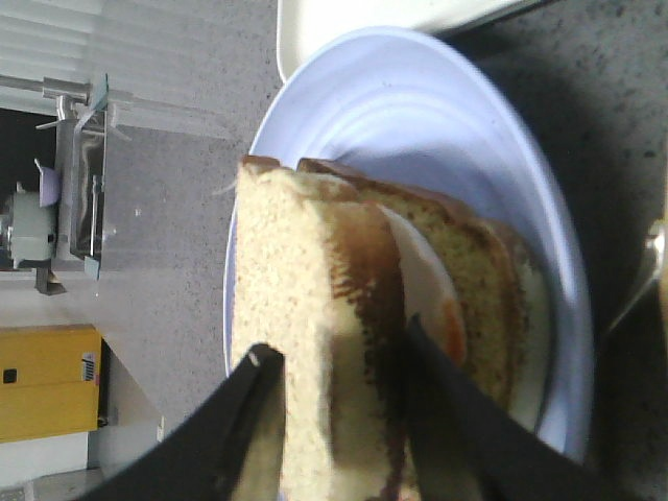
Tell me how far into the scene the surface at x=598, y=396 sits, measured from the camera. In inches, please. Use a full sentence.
The distance between the lens and the surface at x=598, y=396 is 5.3 in.
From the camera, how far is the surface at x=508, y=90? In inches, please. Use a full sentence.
Relative to the camera, the surface at x=508, y=90 sits at a depth of 6.7 in.
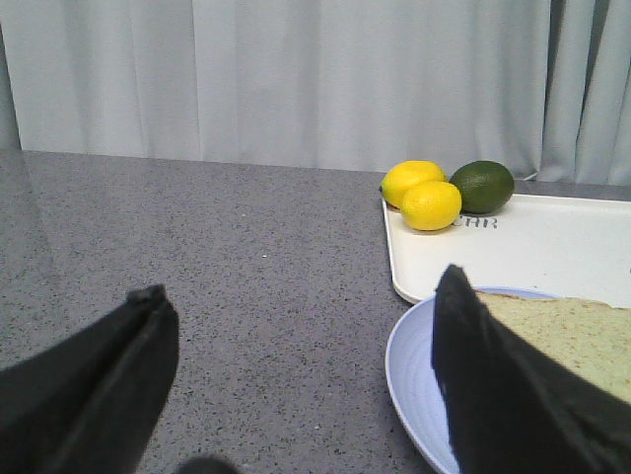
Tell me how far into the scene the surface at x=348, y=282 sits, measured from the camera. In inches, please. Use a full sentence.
The distance between the lens and the surface at x=348, y=282 is 18.9 in.
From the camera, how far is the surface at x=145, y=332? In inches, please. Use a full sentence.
Relative to the camera, the surface at x=145, y=332 sits at a depth of 3.6 in.
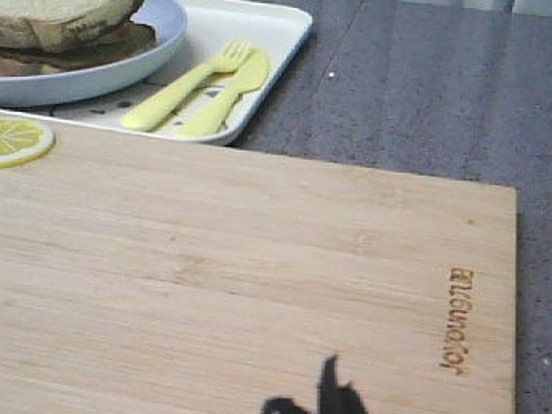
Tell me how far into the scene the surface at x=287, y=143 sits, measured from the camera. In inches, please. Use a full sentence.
The distance between the lens and the surface at x=287, y=143 is 19.6 in.
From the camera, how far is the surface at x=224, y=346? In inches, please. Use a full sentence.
Relative to the camera, the surface at x=224, y=346 sits at a depth of 12.1 in.
